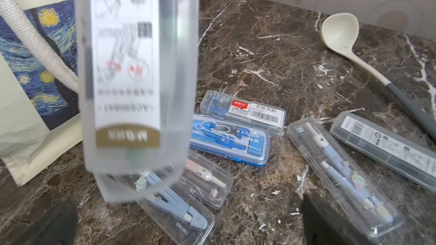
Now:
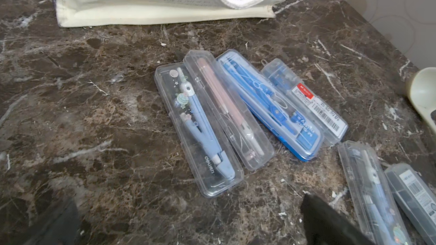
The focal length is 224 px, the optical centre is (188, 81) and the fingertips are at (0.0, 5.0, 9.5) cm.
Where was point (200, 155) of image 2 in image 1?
[173, 223]
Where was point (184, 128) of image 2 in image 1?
[153, 207]
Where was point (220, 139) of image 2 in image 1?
[184, 197]
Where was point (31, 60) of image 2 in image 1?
[7, 233]
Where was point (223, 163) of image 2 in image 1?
[193, 218]
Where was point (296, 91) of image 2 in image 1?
[233, 109]
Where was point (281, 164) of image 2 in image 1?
[246, 181]
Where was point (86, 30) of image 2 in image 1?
[44, 173]
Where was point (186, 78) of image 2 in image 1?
[139, 162]
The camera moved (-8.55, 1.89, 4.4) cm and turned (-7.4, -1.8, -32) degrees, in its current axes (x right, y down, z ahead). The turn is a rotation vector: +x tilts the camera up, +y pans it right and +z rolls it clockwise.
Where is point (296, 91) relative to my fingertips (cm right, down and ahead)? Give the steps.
Match in image 1: (233, 109)
Lens distortion: small
With the camera's turn undone = (233, 109) rotated by (7.4, 1.8, 32) degrees = (226, 103)
Shift in x = 226 - 296 = -70 px
Pixels from centre = 226 - 188 = 38 px
Depth = (focal length × move right - pixels from centre × move ahead) / shift = (224 × (-8.55) - 38 × 4.4) / (-70) = (-1915.2 - 167.2) / (-70) = -2082.4 / (-70) = 29.7 cm
Right of the camera = (x - centre x) × depth / focal length = (296 - 188) × 29.7 / 224 = 14.3 cm
Down from the camera = (y - centre y) × depth / focal length = (91 - 81) × 29.7 / 224 = 1.3 cm
From the fingertips = (right, down, depth) - fingertips = (14.3, 1.3, 29.7) - (0.0, 5.0, 9.5) = (14.3, -3.7, 20.2) cm
Is that point where the fingertips would close? no
